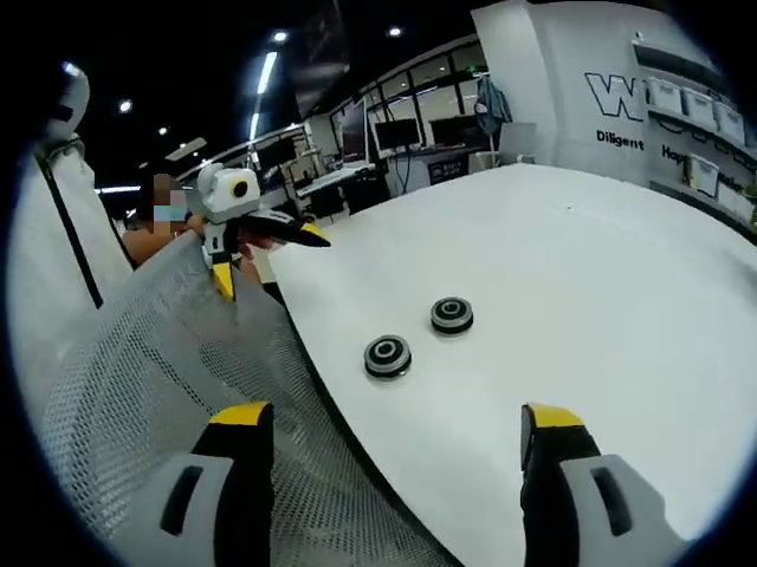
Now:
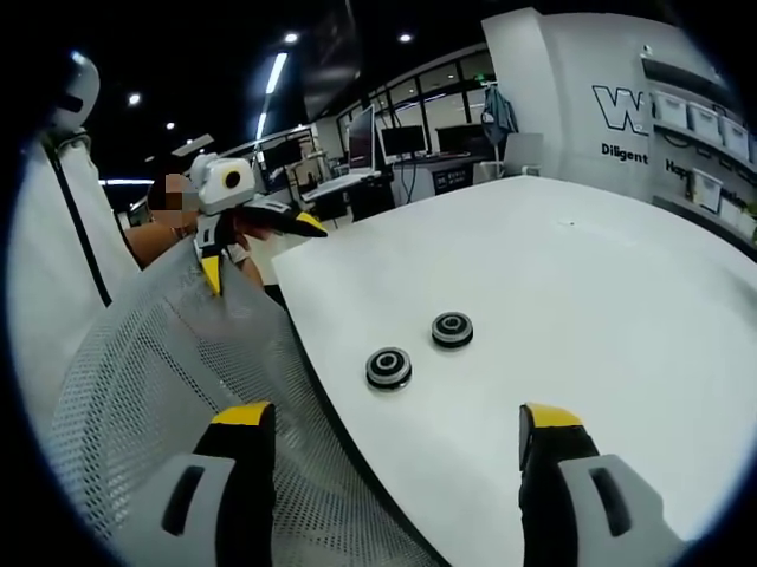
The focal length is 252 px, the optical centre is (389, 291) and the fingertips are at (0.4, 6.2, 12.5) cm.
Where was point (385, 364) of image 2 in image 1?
[383, 352]
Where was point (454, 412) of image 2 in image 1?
[456, 400]
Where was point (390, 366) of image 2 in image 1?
[389, 354]
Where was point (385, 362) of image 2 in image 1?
[383, 350]
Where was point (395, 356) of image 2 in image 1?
[394, 343]
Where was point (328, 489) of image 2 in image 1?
[330, 486]
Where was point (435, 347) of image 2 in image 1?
[435, 333]
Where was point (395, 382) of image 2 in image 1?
[394, 370]
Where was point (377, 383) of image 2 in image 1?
[376, 372]
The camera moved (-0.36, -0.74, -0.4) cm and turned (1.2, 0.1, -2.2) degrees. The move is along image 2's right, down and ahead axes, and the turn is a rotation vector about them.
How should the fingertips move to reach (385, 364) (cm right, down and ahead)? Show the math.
Same point in image 1: (383, 352)
Lens distortion: small
Without the rotation = (383, 352) rotated by (-1.2, -0.1, 2.2) degrees = (380, 357)
Shift in y = 357 - 364 = -7 px, too small to triangulate
Depth ~ 22.3 cm
Right of the camera ~ -0.4 cm
Down from the camera ~ 6.7 cm
Offset = (right, down, depth) - fingertips = (-0.4, 6.7, 22.3) - (0.4, 6.2, 12.5) = (-0.8, 0.5, 9.8) cm
If I closed now, would that point be between the fingertips? no
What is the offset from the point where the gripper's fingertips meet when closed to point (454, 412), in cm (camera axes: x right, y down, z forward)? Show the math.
Same point in image 1: (456, 400)
Lens distortion: too large to triangulate
Depth ~ 18.5 cm
Right of the camera ~ 5.4 cm
Down from the camera ~ 10.0 cm
Offset = (right, down, depth) - fingertips = (5.4, 10.0, 18.5) - (0.4, 6.2, 12.5) = (5.0, 3.8, 6.0) cm
If I closed now, would that point be between the fingertips? no
